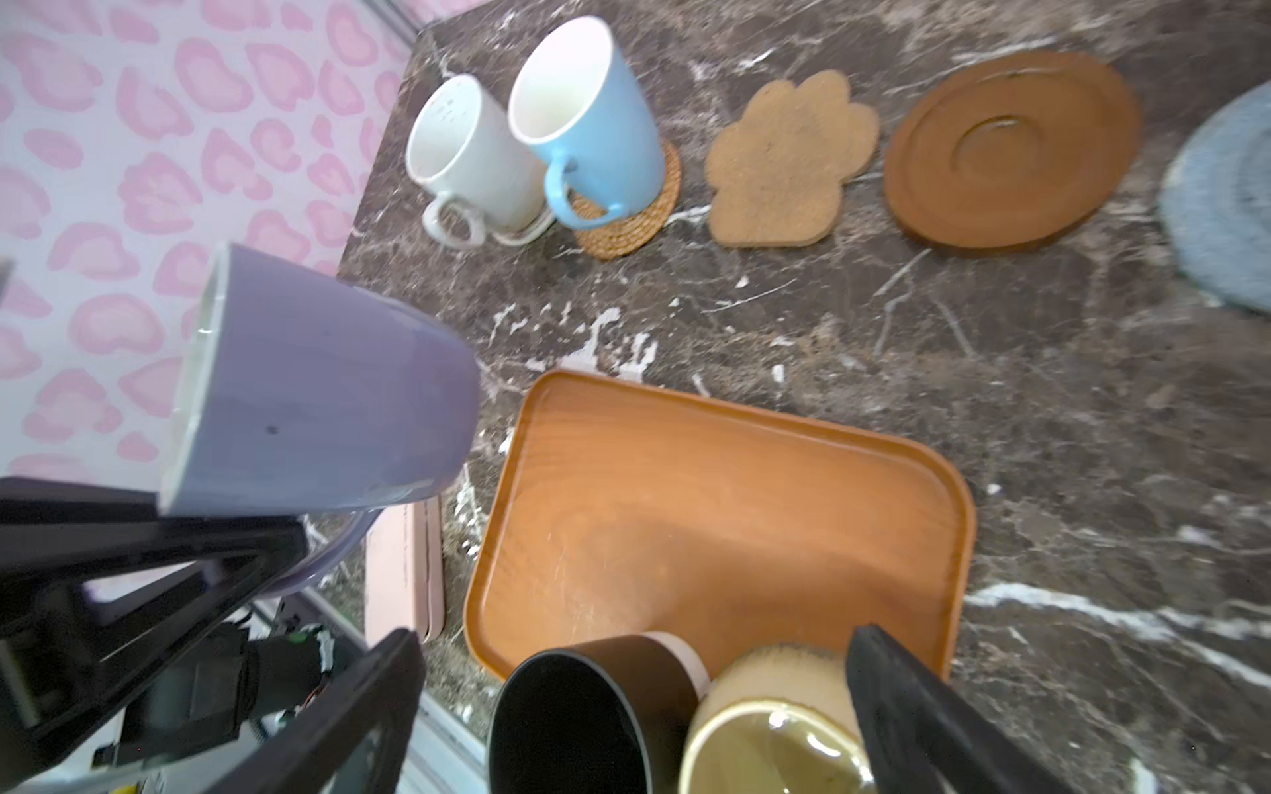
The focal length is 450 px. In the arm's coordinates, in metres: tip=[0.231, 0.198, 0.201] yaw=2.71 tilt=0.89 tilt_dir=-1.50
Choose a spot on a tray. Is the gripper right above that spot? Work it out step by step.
Tray: pixel (739, 527)
Where the gripper would land: (798, 580)
Gap right in the picture ≈ -0.032 m
Gap up in the picture ≈ 0.027 m
Picture right, in the arm's axes = (cos(yaw), sin(yaw)) = (cos(2.71), sin(2.71)) = (-0.908, 0.418)
Picture up, in the arm's axes = (-sin(yaw), cos(yaw)) = (-0.418, -0.908)
Move = gap right × picture right + gap up × picture up = -0.032 × (-0.908, 0.418) + 0.027 × (-0.418, -0.908) = (0.018, -0.038) m
New position = tip + move = (0.231, 0.198) + (0.018, -0.038) = (0.249, 0.160) m
Length of the move = √(0.018² + (-0.038)²) = 0.042 m
Lined up (within 0.02 m)? 0.042 ≥ 0.02, so no
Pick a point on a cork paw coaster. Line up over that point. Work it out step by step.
Cork paw coaster: pixel (783, 158)
Where the gripper would land: (798, 580)
Gap right in the picture ≈ 0.019 m (measured in the arm's xy plane; from this camera angle, the point appears left of the landing spot)
Gap up in the picture ≈ 0.258 m
Picture right, in the arm's axes = (cos(yaw), sin(yaw)) = (cos(2.71), sin(2.71)) = (-0.908, 0.418)
Picture up, in the arm's axes = (-sin(yaw), cos(yaw)) = (-0.418, -0.908)
Move = gap right × picture right + gap up × picture up = 0.019 × (-0.908, 0.418) + 0.258 × (-0.418, -0.908) = (-0.125, -0.226) m
New position = tip + move = (0.231, 0.198) + (-0.125, -0.226) = (0.106, -0.028) m
Length of the move = √((-0.125)² + (-0.226)²) = 0.258 m
Lined up already (within 0.02 m)? 0.258 ≥ 0.02, so no
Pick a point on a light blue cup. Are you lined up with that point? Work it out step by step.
Light blue cup: pixel (580, 117)
Where the gripper would land: (798, 580)
Gap right in the picture ≈ -0.081 m
Gap up in the picture ≈ 0.251 m
Picture right, in the arm's axes = (cos(yaw), sin(yaw)) = (cos(2.71), sin(2.71)) = (-0.908, 0.418)
Picture up, in the arm's axes = (-sin(yaw), cos(yaw)) = (-0.418, -0.908)
Move = gap right × picture right + gap up × picture up = -0.081 × (-0.908, 0.418) + 0.251 × (-0.418, -0.908) = (-0.031, -0.262) m
New position = tip + move = (0.231, 0.198) + (-0.031, -0.262) = (0.200, -0.064) m
Length of the move = √((-0.031)² + (-0.262)²) = 0.264 m
Lined up (within 0.02 m)? 0.264 ≥ 0.02, so no
